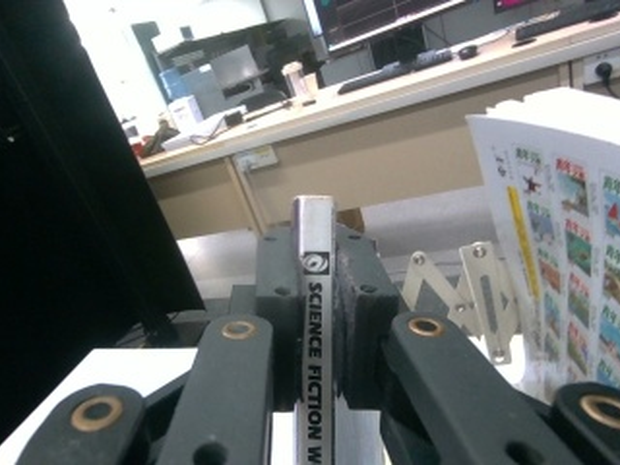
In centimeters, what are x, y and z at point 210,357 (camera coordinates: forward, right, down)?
(6.1, -1.5, 1.8)

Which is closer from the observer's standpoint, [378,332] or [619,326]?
[378,332]

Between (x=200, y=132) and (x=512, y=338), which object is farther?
(x=200, y=132)

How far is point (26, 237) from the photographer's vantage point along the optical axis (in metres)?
1.38

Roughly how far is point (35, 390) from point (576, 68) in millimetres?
1985

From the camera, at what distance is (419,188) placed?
1557 mm

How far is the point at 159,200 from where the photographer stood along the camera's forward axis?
188.0cm

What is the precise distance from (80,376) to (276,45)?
428.5 cm

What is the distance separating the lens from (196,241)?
2784 mm

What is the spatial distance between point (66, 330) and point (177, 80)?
3.61 m

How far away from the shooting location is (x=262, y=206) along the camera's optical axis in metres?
1.77

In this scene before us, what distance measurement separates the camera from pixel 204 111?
15.017 feet

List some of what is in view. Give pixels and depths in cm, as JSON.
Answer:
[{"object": "white book", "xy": [597, 241], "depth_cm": 22.1}]

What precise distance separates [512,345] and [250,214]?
4.854 ft

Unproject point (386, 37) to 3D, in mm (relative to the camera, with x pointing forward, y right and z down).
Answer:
(1710, 301, -777)

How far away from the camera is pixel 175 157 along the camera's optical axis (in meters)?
1.74

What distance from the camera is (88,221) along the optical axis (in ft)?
4.97

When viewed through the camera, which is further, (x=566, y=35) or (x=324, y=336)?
(x=566, y=35)
